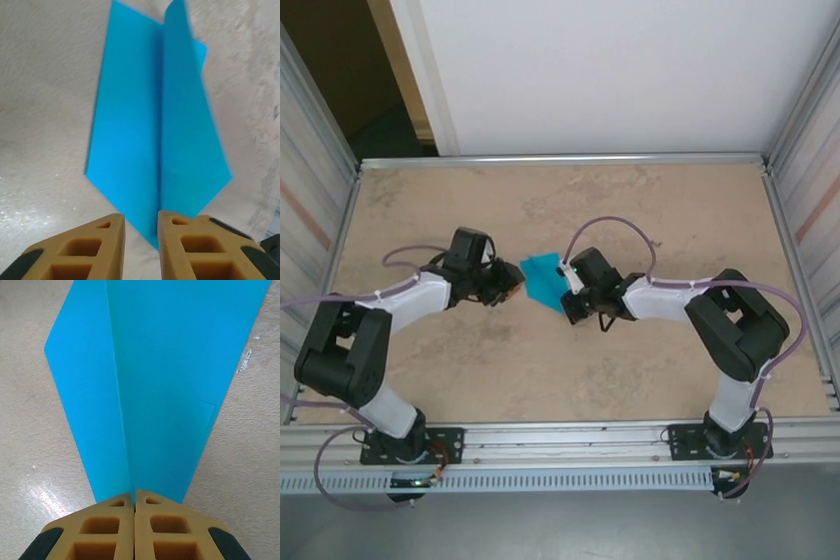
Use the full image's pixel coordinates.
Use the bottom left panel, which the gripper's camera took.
[request] How far is the fingertip position from the paper plane at (165, 385)? Roughly is fine.
[reply] Looks like 2 inches.
